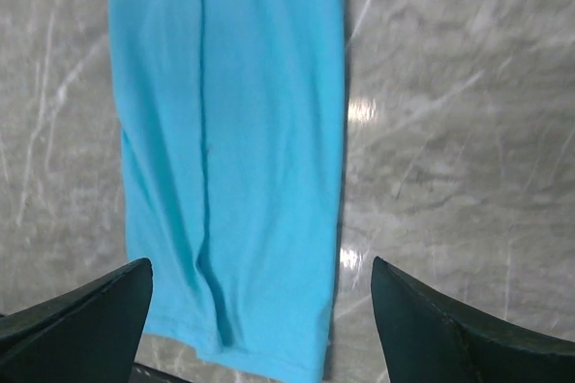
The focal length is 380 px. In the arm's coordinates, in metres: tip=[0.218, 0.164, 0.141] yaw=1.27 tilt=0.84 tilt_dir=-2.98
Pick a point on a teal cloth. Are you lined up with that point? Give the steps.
Teal cloth: pixel (229, 77)
Where the gripper would land if it went straight down: (352, 224)
Gap right in the picture: about -0.096 m
Gap up in the picture: about 0.107 m
Picture right, in the arm's axes = (cos(yaw), sin(yaw)) = (cos(1.27), sin(1.27)) = (0.296, 0.955)
Picture up, in the arm's axes = (-sin(yaw), cos(yaw)) = (-0.955, 0.296)
Move = gap right * picture right + gap up * picture up = -0.096 * (0.296, 0.955) + 0.107 * (-0.955, 0.296) = (-0.131, -0.060) m
Target = tip + move = (0.218, 0.164) + (-0.131, -0.060) = (0.087, 0.104) m
Length of the move = sqrt((-0.131)^2 + (-0.060)^2) = 0.144 m
Lined up (within 0.02 m)? 0.144 >= 0.02, so no
